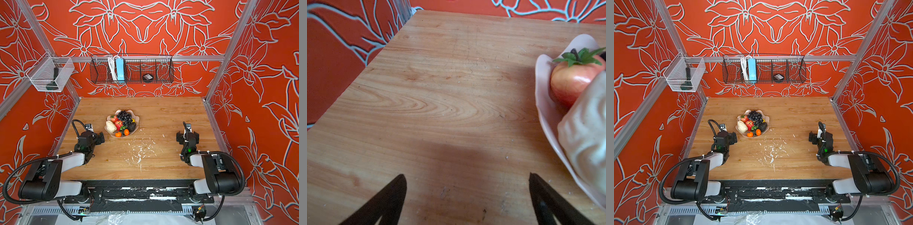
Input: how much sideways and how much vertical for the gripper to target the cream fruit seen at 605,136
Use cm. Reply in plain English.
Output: For a straight-on approach to the cream fruit seen at 605,136, shift the end effector 8.8 cm right and 3.7 cm up.
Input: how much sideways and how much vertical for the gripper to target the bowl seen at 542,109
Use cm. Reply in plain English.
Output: For a straight-on approach to the bowl seen at 542,109, shift the end effector 8.2 cm right and 2.7 cm up.
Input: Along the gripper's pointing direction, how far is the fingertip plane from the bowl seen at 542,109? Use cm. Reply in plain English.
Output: For the fingertips to be even with the bowl seen at 542,109, the arm must advance 5.7 cm.
